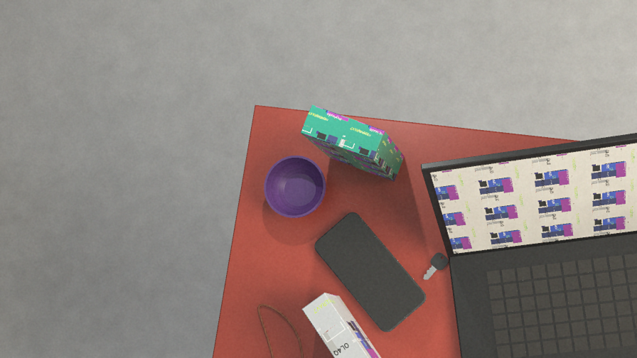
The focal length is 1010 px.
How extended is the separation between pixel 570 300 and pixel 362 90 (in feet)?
3.479

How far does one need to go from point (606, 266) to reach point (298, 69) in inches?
45.40

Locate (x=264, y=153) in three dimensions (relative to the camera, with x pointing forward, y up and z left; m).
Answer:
(1.401, 0.036, 0.074)

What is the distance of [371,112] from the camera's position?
2232 millimetres

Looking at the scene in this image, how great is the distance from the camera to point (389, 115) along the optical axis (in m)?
2.222

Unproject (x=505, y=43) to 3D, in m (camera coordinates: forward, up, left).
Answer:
(2.191, 0.293, -0.404)

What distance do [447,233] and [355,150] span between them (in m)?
0.165

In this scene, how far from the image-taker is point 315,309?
1256 mm

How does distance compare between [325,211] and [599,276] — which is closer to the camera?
[599,276]

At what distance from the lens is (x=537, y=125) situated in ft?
7.047

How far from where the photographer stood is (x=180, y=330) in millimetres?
2250

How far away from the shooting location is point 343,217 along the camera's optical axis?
1.362m

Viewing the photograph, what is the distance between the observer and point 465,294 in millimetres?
1299

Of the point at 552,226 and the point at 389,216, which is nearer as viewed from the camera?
the point at 552,226

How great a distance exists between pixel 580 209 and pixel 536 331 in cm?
17.0

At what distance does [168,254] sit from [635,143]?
54.63 inches

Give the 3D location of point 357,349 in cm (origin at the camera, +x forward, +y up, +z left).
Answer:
(123.7, -20.8, -4.7)

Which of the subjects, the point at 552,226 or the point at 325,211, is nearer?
the point at 552,226

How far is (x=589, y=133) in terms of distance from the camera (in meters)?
2.121

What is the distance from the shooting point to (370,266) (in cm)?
133.5

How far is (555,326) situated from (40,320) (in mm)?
1420
